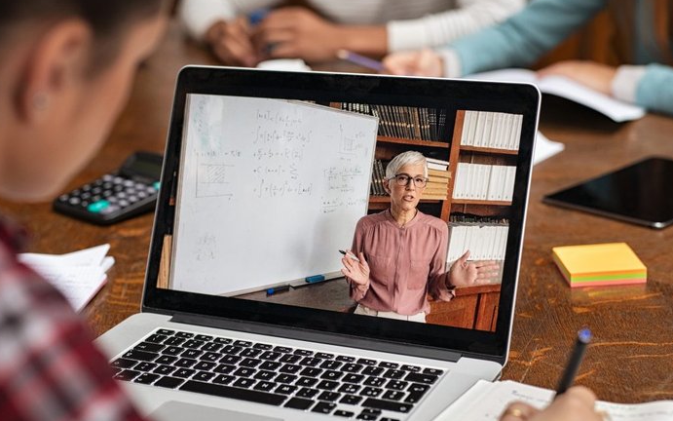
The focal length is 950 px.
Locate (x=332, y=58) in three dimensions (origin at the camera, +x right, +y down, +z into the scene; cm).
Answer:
(-1, -30, 188)

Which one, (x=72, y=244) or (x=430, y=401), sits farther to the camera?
(x=72, y=244)

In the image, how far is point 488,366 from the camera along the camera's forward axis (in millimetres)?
729

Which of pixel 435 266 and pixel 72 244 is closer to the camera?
pixel 435 266

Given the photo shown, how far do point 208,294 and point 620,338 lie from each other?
0.36 m

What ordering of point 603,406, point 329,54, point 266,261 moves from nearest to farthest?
point 603,406 < point 266,261 < point 329,54

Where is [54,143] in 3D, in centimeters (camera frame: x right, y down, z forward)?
(-14, -3, 47)

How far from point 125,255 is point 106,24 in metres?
0.60

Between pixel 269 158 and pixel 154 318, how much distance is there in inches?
6.7

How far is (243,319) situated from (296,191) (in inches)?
4.6

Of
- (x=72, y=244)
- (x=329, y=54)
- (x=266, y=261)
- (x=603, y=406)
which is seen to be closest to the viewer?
(x=603, y=406)

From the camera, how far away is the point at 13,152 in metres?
0.45

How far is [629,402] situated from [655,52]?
1175mm

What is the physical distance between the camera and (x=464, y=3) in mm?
2134

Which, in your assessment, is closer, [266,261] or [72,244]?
[266,261]

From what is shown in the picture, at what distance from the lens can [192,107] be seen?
2.78 ft

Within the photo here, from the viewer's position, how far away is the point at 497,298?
2.46 ft

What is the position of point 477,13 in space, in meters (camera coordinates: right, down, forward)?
(0.31, -0.43, 2.07)

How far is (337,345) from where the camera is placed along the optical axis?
0.77m

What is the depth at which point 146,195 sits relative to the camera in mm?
1140

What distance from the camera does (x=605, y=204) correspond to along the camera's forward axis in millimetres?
1130

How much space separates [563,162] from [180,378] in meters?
0.75

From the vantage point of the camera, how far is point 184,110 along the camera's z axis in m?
0.85
